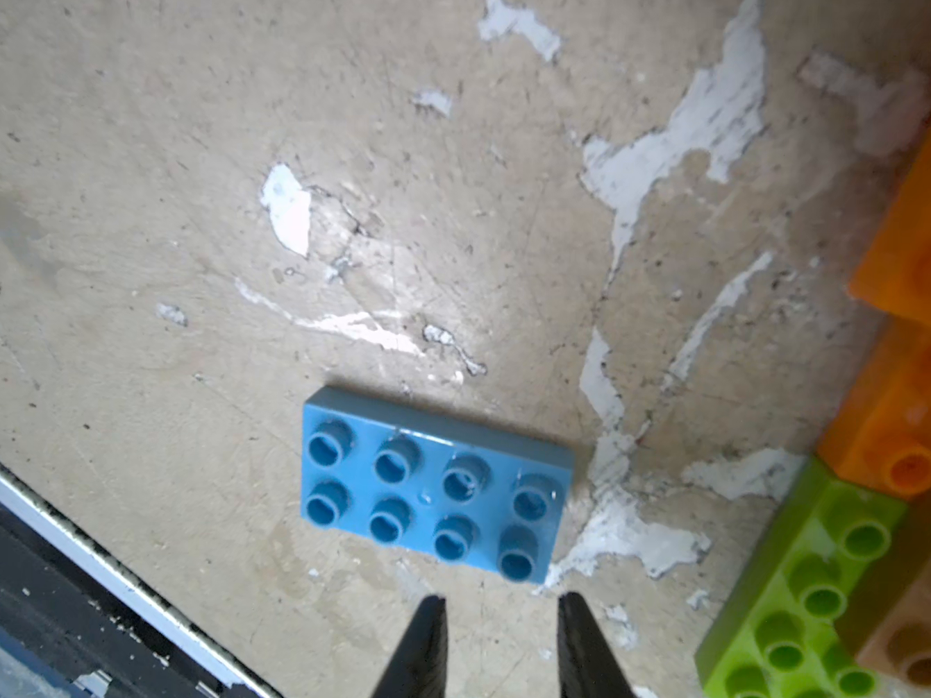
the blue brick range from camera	10.9 centimeters
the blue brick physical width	3.2 centimeters
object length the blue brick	6.0 centimeters
